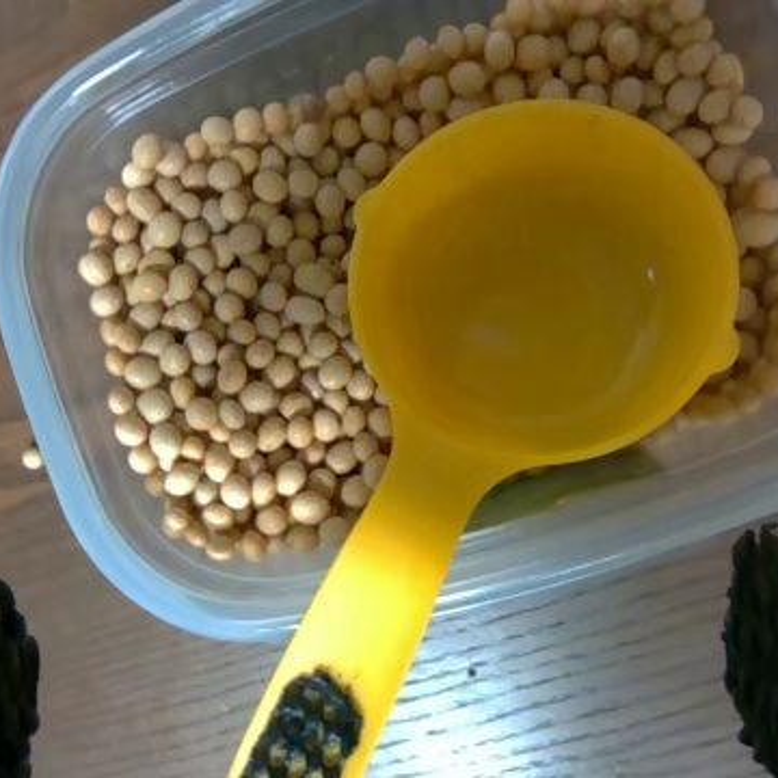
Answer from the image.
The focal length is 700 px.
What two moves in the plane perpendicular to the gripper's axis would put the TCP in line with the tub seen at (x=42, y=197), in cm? 6.3 centimeters left, then 4.7 centimeters up
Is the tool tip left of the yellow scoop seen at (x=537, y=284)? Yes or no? Yes
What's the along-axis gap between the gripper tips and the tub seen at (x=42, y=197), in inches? 2.7 inches
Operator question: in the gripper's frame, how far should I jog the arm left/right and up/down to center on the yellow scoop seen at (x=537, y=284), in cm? 3.4 centimeters right, then 3.3 centimeters up
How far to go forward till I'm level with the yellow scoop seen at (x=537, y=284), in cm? 5.8 centimeters
